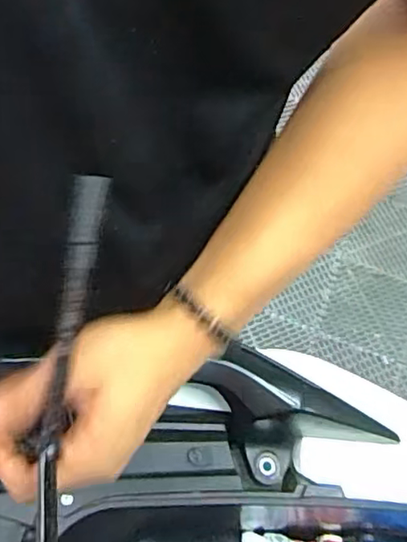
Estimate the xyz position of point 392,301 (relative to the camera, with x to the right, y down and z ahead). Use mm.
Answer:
(433, 69, 1384)

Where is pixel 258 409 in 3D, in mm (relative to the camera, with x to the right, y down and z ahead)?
(41, 105, 457)

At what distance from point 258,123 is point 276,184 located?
41 mm

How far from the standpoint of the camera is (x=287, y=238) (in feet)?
1.116

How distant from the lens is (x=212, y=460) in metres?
0.472

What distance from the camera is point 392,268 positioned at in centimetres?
141.3

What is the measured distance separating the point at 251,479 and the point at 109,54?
0.344 metres

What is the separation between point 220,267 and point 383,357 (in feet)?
3.523

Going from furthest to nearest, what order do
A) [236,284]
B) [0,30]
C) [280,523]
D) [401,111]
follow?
[280,523] > [236,284] > [401,111] > [0,30]

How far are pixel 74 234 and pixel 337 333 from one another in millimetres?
1120

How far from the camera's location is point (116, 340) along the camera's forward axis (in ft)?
1.086

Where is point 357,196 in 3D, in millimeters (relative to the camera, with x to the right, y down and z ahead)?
(86, -42, 336)

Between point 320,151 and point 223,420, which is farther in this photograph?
point 223,420

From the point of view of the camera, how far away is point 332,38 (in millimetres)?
312

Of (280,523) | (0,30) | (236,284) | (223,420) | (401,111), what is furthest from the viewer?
(280,523)

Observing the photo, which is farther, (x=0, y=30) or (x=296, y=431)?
(x=296, y=431)

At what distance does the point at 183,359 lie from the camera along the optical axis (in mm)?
350

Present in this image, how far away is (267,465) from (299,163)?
0.867 ft

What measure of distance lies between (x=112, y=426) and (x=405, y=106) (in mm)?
229

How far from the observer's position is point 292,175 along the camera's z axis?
0.337m

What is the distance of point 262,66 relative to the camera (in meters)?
0.314

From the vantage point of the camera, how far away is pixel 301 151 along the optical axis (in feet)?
1.109

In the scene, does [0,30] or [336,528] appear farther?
[336,528]
